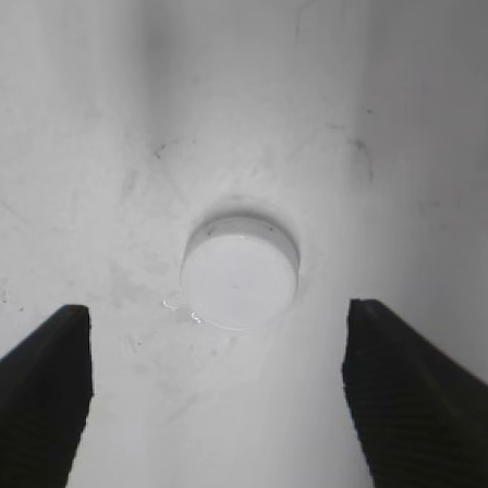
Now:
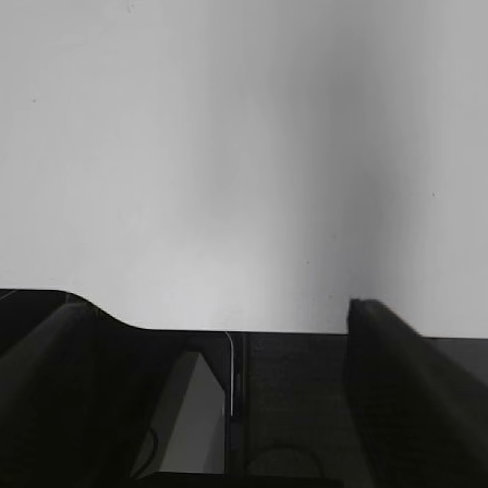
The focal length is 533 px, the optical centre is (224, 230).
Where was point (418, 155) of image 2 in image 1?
out of view
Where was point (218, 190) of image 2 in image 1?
out of view
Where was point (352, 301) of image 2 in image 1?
on the gripper
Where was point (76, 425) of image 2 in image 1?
on the gripper
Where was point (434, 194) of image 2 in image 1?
out of view
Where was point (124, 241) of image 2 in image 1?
out of view
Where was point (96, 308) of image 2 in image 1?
out of view
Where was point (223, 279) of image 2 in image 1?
out of view
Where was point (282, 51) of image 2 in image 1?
[350, 431]
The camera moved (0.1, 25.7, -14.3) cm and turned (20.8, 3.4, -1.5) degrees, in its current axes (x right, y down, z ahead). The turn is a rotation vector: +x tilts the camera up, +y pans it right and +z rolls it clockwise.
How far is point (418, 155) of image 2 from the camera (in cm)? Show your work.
Same point in image 1: out of view, so can't triangulate
Depth ≈ 31.8 cm
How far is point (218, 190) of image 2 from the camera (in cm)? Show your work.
Same point in image 1: out of view, so can't triangulate
Depth ≈ 32.9 cm
